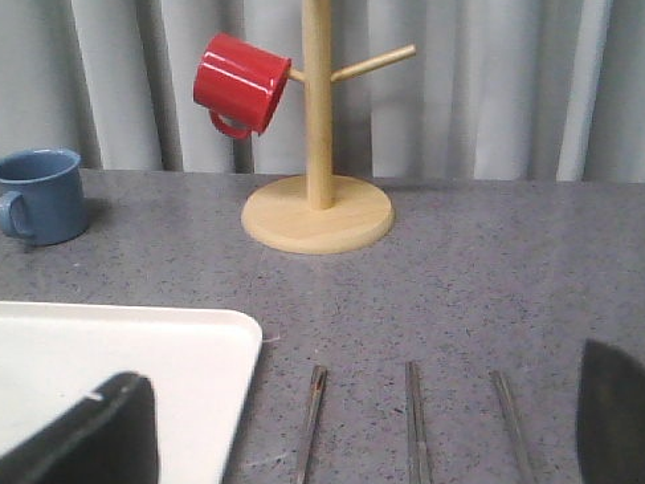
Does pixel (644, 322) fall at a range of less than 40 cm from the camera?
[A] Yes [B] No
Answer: B
